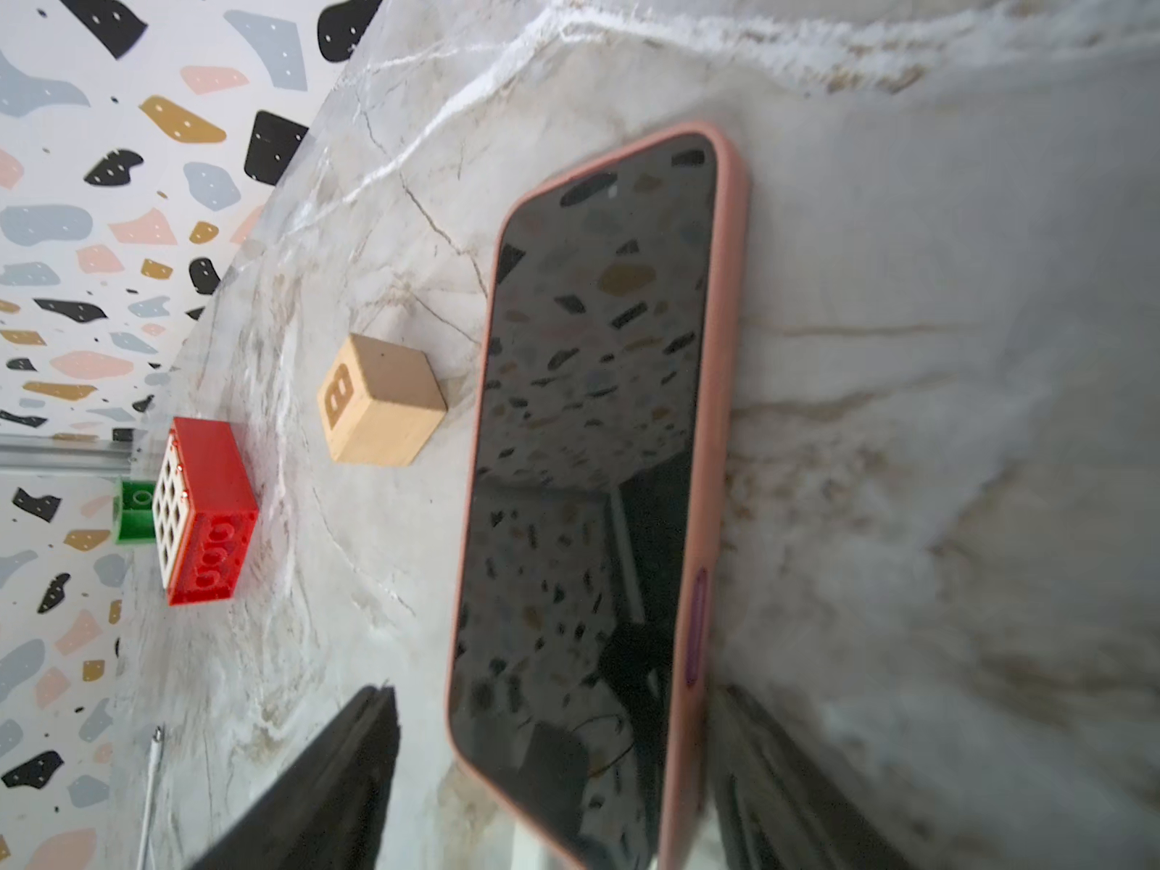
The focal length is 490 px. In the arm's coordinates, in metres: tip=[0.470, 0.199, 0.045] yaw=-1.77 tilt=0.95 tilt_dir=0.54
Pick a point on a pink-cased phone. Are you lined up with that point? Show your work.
Pink-cased phone: at (682, 799)
Spot straight below the gripper: (600, 693)
Gap right in the image ~ 0.017 m
Gap up in the image ~ -0.016 m
Image right, in the arm's axes = (cos(yaw), sin(yaw)) = (cos(-1.77), sin(-1.77)) = (-0.198, -0.980)
Image up, in the arm's axes = (-sin(yaw), cos(yaw)) = (0.980, -0.198)
Move = gap right * image right + gap up * image up = 0.017 * (-0.198, -0.980) + (-0.016) * (0.980, -0.198) = (-0.019, -0.013) m
Goal = tip + move = (0.470, 0.199) + (-0.019, -0.013) = (0.451, 0.186) m
Distance to move = sqrt((-0.019)**2 + (-0.013)**2) = 0.023 m
Lined up (within 0.02 m)? 0.023 >= 0.02, so no
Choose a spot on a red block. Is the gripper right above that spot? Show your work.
Red block: at (204, 499)
Spot straight below the gripper: (600, 693)
Gap right in the image ~ -0.257 m
Gap up in the image ~ 0.046 m
Image right, in the arm's axes = (cos(yaw), sin(yaw)) = (cos(-1.77), sin(-1.77)) = (-0.198, -0.980)
Image up, in the arm's axes = (-sin(yaw), cos(yaw)) = (0.980, -0.198)
Move = gap right * image right + gap up * image up = -0.257 * (-0.198, -0.980) + 0.046 * (0.980, -0.198) = (0.096, 0.243) m
Goal = tip + move = (0.470, 0.199) + (0.096, 0.243) = (0.566, 0.442) m
Distance to move = sqrt(0.096**2 + 0.243**2) = 0.261 m
Lined up (within 0.02 m)? 0.261 >= 0.02, so no
